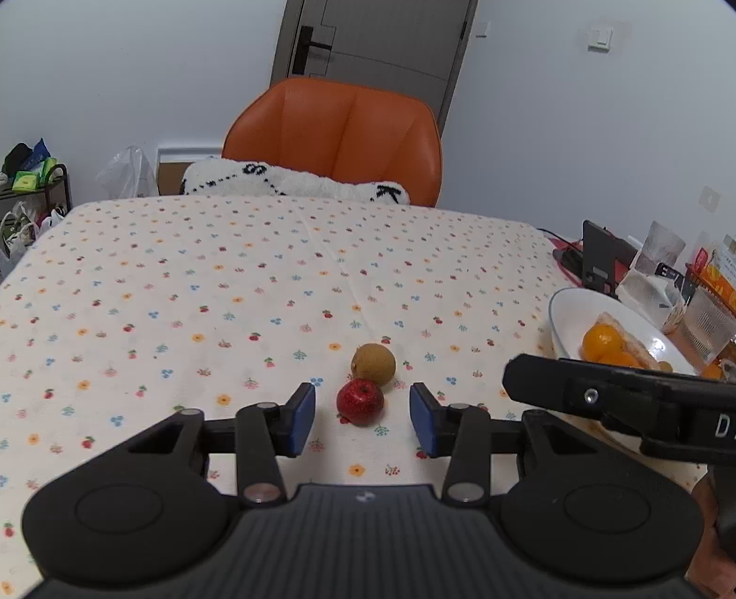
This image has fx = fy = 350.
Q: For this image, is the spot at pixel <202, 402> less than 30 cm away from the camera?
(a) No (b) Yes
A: b
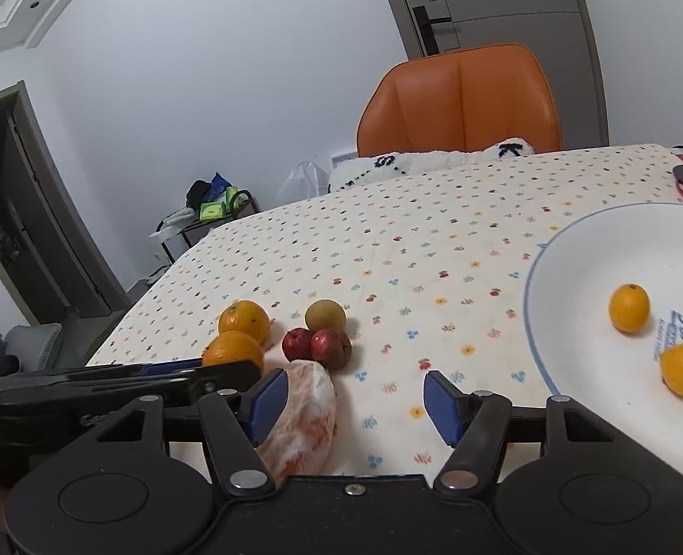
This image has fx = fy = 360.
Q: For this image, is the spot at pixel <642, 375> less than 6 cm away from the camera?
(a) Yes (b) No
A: b
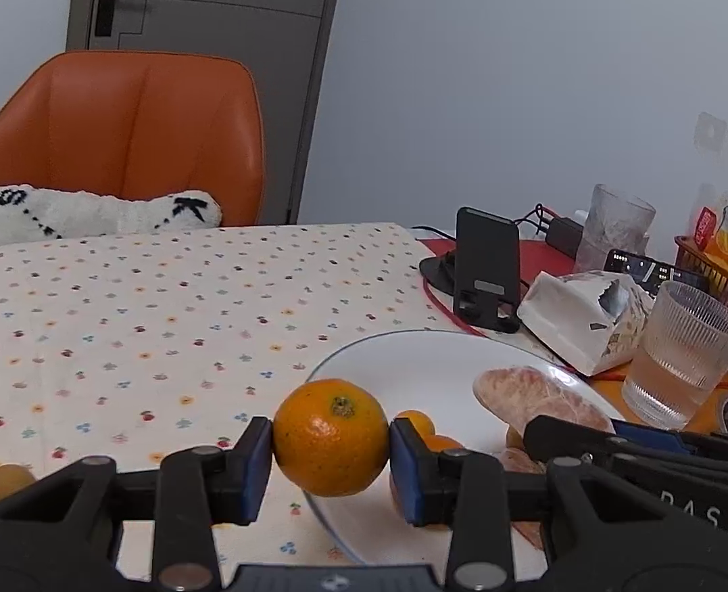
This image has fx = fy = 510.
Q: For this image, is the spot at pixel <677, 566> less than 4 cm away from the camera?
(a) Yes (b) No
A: b
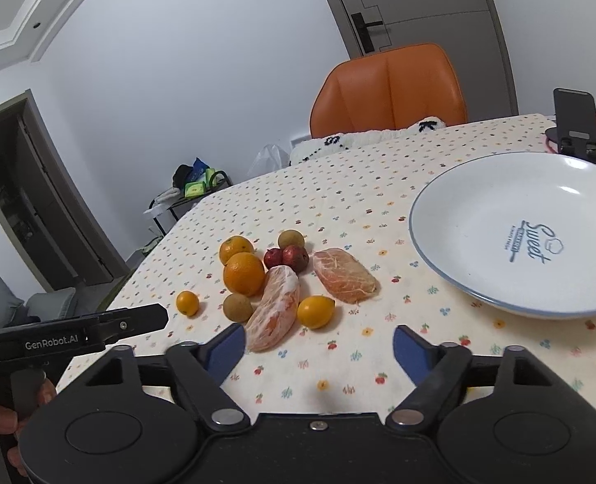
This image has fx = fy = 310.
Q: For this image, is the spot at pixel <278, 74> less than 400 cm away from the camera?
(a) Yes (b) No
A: a
